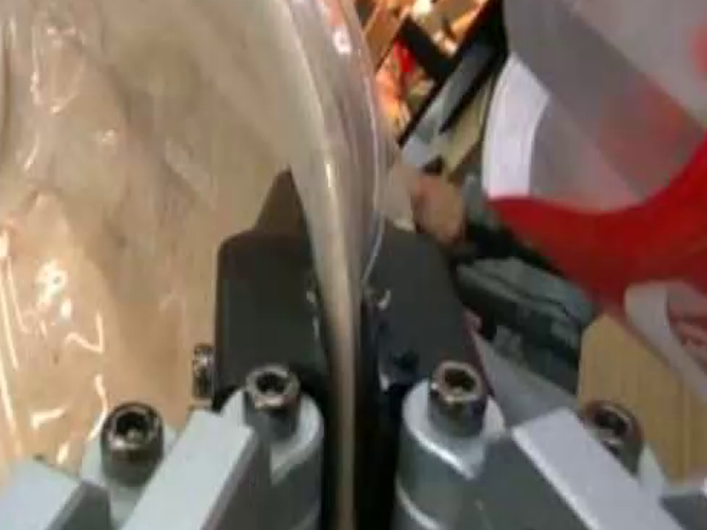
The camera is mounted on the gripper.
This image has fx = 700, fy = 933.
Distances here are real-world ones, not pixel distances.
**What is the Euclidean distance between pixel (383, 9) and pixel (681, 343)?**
roughly 131.9 cm

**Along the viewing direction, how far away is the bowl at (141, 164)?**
roughly 18.6 cm

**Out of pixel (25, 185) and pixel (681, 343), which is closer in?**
pixel (25, 185)

